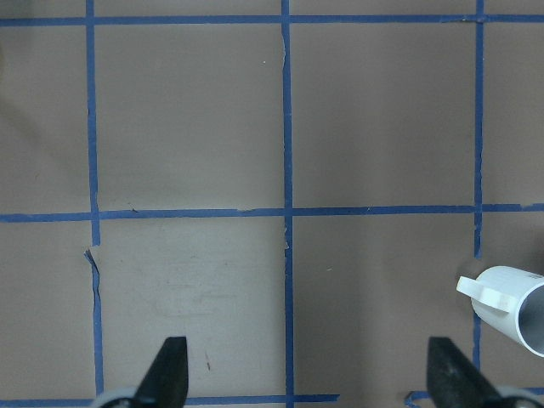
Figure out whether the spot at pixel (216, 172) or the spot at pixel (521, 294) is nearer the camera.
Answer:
The spot at pixel (521, 294).
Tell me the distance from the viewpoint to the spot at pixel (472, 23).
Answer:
487 millimetres.
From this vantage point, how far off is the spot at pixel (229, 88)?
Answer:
483 millimetres.
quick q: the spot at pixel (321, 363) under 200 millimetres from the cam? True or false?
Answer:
False.
